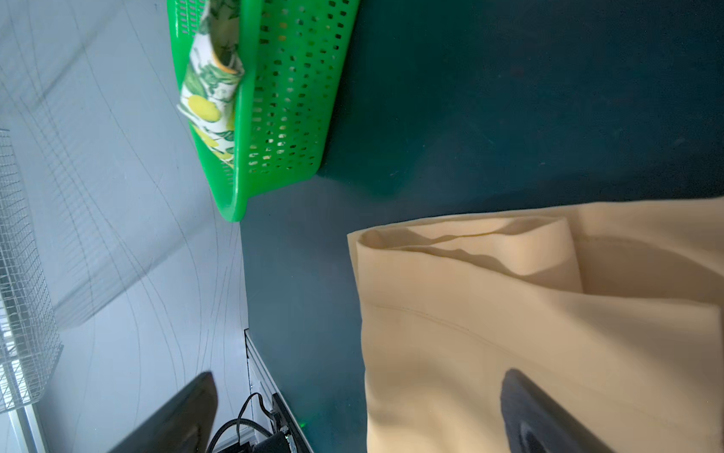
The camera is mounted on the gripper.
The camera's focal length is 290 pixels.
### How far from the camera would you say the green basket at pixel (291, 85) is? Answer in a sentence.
Seen from the camera, the green basket at pixel (291, 85) lies at a depth of 218 millimeters.

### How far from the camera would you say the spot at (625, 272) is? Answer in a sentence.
Seen from the camera, the spot at (625, 272) lies at a depth of 117 millimeters.

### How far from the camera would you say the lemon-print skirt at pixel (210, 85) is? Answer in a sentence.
Seen from the camera, the lemon-print skirt at pixel (210, 85) lies at a depth of 163 millimeters.

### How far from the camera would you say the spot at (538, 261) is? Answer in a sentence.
Seen from the camera, the spot at (538, 261) lies at a depth of 130 millimeters.

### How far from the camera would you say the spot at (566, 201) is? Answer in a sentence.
Seen from the camera, the spot at (566, 201) lies at a depth of 132 millimeters.

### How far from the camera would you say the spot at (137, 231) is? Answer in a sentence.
Seen from the camera, the spot at (137, 231) lies at a depth of 583 millimeters.

